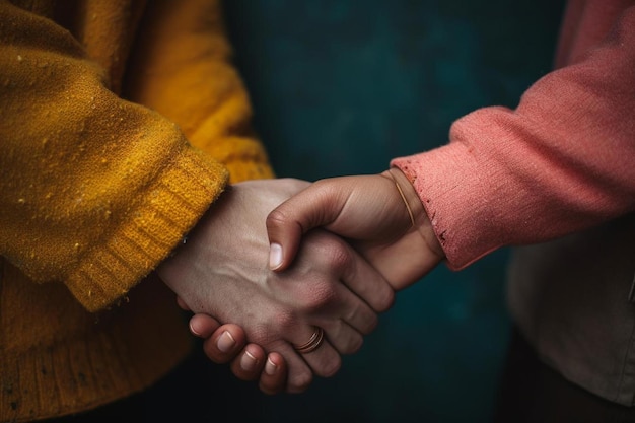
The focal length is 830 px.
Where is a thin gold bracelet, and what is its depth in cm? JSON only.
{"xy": [403, 198], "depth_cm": 42.1}
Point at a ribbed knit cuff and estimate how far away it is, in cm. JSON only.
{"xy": [148, 229], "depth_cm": 38.6}
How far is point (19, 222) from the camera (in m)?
0.38
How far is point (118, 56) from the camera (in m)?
0.44
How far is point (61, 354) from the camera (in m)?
0.41
